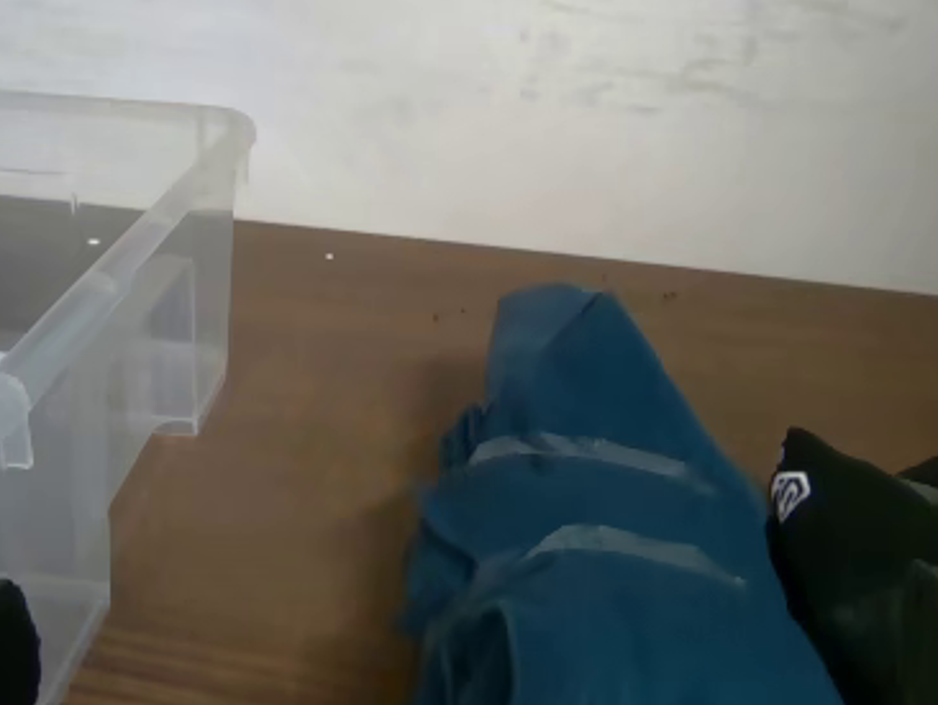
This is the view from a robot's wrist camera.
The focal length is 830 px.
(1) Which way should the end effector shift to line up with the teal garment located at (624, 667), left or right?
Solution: Right.
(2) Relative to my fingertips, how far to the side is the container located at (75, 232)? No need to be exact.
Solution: Left 7 inches.
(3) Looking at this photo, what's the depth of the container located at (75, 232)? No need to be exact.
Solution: 17 inches.
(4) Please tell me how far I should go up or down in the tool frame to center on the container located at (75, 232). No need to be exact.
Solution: Down 3 inches.
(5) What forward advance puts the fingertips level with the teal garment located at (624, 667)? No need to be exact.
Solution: 3 inches.
